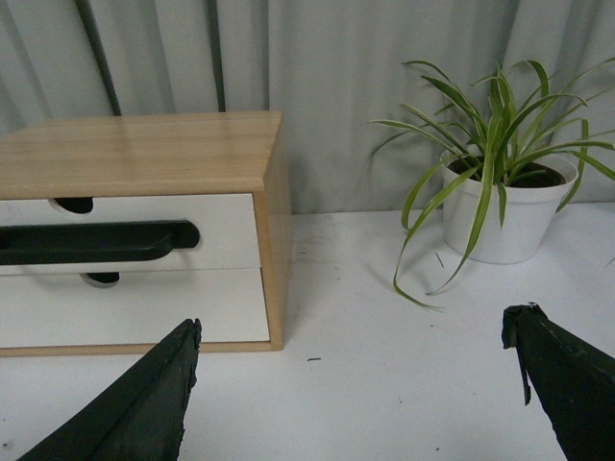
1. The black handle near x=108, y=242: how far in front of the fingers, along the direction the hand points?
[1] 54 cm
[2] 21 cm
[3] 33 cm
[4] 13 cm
2
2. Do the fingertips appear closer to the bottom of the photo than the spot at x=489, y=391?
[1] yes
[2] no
2
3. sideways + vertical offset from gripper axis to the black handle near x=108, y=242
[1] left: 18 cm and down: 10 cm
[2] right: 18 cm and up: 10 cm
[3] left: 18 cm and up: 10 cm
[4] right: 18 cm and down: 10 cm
1
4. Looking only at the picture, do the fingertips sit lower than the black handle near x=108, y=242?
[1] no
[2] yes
2
